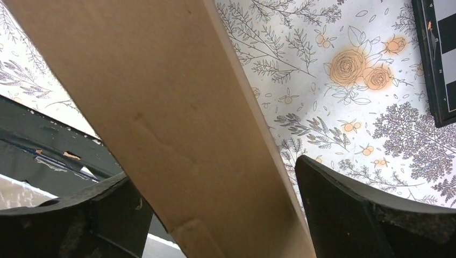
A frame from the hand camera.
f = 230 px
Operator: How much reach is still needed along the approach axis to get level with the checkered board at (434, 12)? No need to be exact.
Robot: around 158 mm
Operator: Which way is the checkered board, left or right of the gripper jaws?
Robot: right
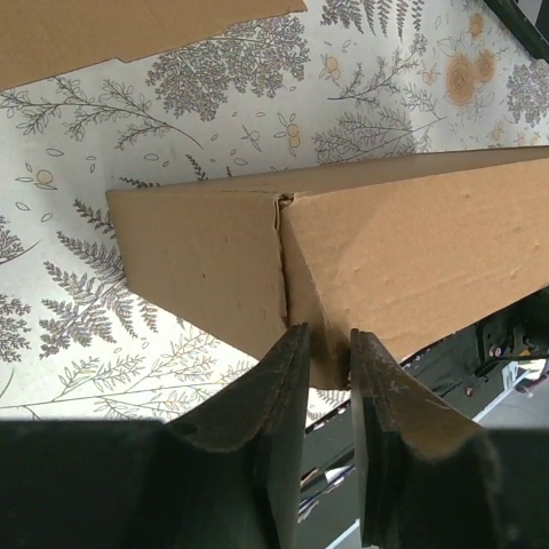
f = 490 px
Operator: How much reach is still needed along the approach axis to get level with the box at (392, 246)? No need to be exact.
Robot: around 35 mm
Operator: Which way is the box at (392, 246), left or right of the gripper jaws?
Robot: right
